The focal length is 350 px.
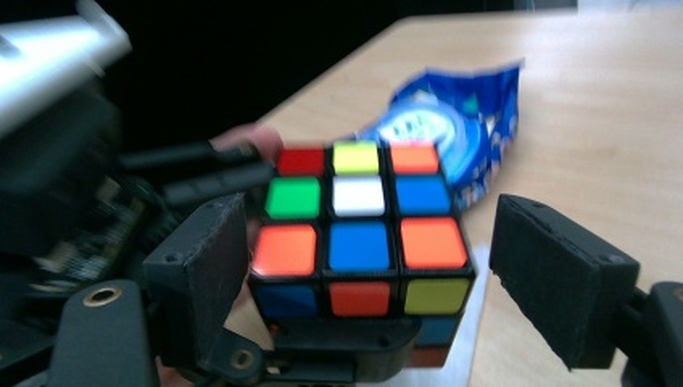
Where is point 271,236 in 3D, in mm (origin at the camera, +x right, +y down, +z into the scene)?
(-20, 12, 100)

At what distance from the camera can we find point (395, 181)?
0.117 metres

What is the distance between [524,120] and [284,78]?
722mm

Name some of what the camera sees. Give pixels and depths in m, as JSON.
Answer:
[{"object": "cube", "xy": [360, 231], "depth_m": 0.101}]

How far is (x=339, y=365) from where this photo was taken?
0.093m

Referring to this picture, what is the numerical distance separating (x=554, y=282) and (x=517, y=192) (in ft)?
0.621

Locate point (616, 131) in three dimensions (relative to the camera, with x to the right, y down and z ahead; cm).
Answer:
(20.2, -4.5, 25.5)

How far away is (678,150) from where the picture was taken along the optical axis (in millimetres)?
225

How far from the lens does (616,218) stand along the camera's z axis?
20.5 centimetres

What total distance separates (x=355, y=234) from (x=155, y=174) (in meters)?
0.086

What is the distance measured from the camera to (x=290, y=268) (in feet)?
0.306

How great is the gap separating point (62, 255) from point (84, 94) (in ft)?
0.157

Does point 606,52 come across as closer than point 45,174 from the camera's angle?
No

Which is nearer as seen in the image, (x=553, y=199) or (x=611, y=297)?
(x=611, y=297)

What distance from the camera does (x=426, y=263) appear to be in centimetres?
9.2

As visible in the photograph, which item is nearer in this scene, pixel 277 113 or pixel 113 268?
pixel 113 268

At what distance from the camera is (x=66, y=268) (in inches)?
3.96

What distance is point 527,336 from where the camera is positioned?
0.174 meters
